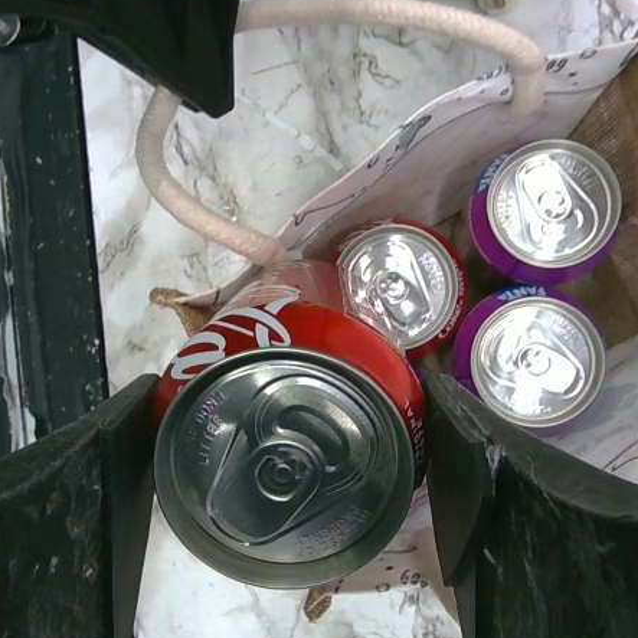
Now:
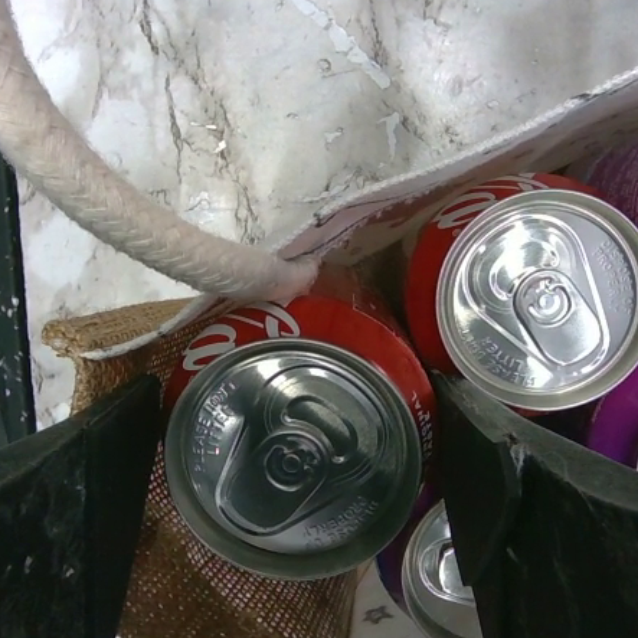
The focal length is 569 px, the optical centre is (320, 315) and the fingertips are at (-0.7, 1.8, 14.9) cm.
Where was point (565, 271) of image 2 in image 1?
[404, 269]
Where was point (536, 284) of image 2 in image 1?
[388, 280]
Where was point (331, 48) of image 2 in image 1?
[302, 148]
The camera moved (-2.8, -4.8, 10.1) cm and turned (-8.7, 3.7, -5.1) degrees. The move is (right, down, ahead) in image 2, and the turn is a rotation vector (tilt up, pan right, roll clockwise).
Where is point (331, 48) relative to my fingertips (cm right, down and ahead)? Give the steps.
Match in image 1: (302, 148)
Lens distortion: small
Corrected for the turn = (302, 148) rotated by (8.7, -3.7, 5.1) degrees = (283, 46)
Parallax in x = 283 - 331 = -48 px
Pixels from centre = 283 - 320 = -37 px
Depth = (focal length * move right - pixels from centre * move ahead) / parallax = (569 * (-2.8) - (-37) * 10.1) / (-48) = (-1593.2 - (-373.7)) / (-48) = -1219.5 / (-48) = 25.4 cm
Right of the camera = (x - centre x) * depth / focal length = (331 - 320) * 25.4 / 569 = 0.5 cm
Down from the camera = (y - centre y) * depth / focal length = (48 - 315) * 25.4 / 569 = -11.9 cm
From the fingertips = (right, down, depth) - fingertips = (0.5, -11.9, 25.4) - (-0.7, 1.8, 14.9) = (1.2, -13.7, 10.5) cm
Between the fingers? no
